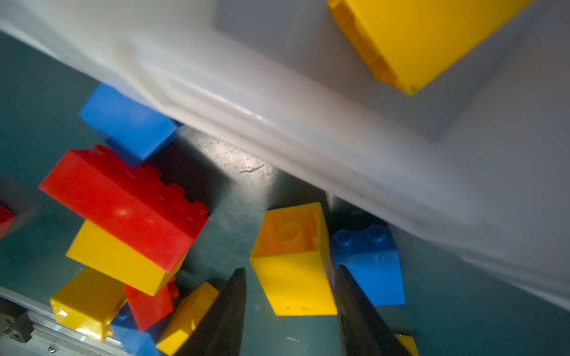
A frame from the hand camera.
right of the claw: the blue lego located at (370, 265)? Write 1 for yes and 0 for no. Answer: 1
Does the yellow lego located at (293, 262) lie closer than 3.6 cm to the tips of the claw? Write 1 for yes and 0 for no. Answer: 1
